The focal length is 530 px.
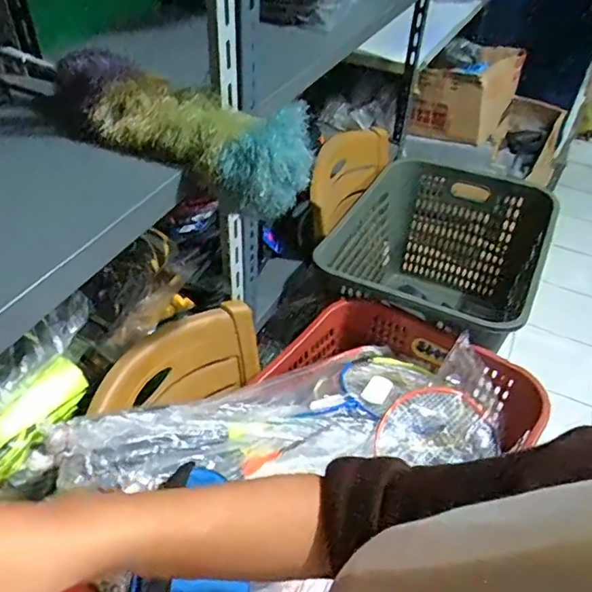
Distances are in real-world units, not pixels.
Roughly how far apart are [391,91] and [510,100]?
2.787ft

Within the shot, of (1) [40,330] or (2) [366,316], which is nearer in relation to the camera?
(1) [40,330]

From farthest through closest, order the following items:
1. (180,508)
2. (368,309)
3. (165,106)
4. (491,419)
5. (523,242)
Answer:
(523,242), (368,309), (491,419), (165,106), (180,508)

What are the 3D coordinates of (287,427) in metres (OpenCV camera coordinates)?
(-0.012, 0.187, 0.761)

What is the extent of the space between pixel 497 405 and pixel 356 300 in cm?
33.3

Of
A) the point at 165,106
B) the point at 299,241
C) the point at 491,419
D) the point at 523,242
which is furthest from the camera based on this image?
the point at 523,242

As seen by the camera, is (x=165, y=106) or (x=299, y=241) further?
(x=299, y=241)

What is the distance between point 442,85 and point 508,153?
25.74 inches

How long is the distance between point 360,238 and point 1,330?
3.425 ft

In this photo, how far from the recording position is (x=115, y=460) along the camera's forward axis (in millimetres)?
595

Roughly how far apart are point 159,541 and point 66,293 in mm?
504

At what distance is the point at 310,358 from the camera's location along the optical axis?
1.039m

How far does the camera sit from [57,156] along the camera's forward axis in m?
0.686

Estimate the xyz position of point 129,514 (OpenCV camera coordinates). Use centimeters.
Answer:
(-9.1, 11.9, 29.2)

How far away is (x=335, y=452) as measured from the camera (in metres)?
0.771

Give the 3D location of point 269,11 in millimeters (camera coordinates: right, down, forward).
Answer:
(-54, -591, 1110)

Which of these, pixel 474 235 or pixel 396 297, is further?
pixel 474 235

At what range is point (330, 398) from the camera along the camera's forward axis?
0.871m

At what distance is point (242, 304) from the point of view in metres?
0.881

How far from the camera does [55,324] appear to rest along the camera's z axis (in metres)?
0.716

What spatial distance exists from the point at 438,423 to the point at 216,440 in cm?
37.1

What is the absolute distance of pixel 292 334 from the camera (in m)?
1.489

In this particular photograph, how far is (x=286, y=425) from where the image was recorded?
2.505 ft
